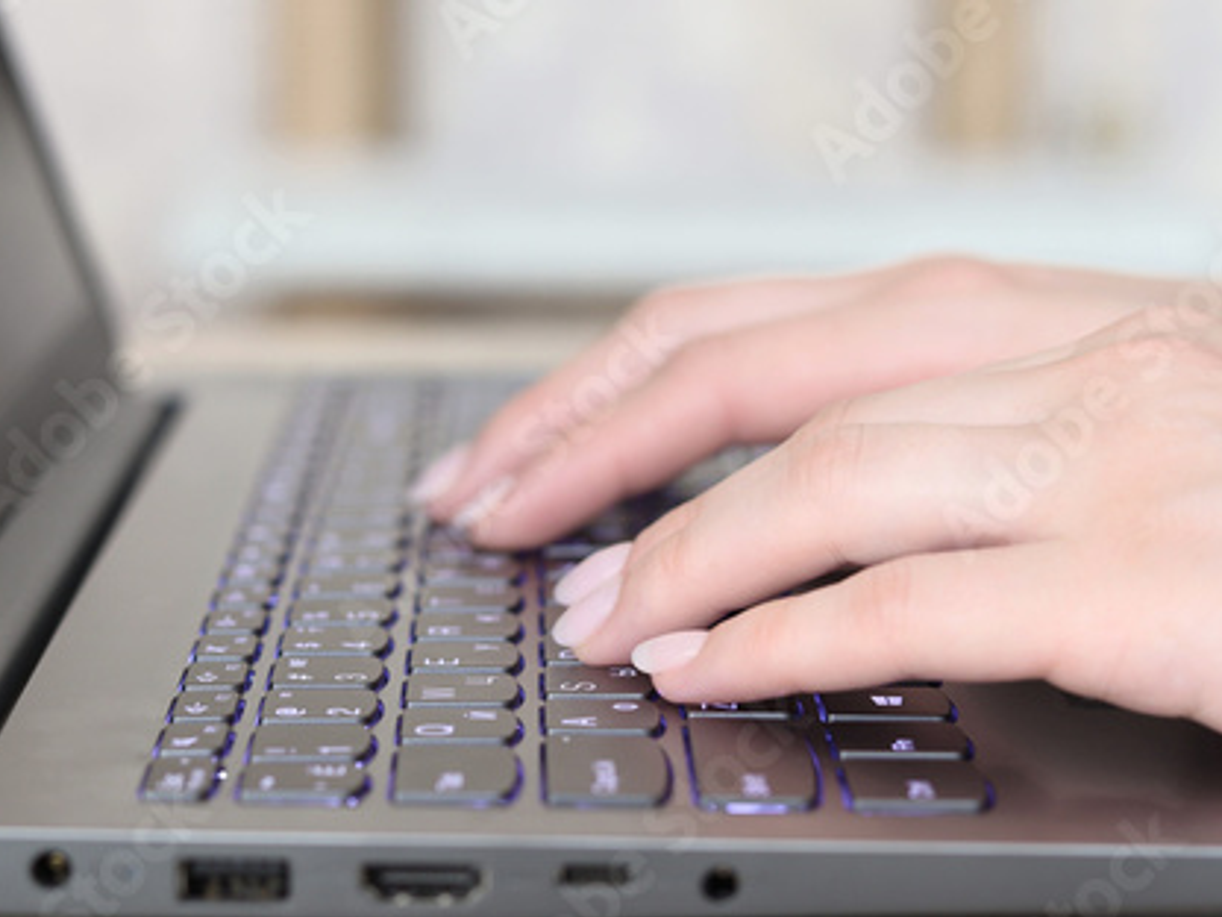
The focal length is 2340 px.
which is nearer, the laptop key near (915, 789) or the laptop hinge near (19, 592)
laptop key
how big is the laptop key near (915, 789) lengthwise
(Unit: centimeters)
1.9
